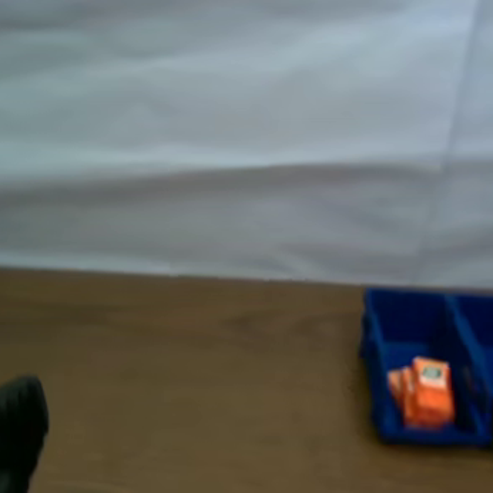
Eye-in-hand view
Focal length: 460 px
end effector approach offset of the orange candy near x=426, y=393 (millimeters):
282
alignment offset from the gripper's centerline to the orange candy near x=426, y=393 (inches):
right 5.9 / down 10.7
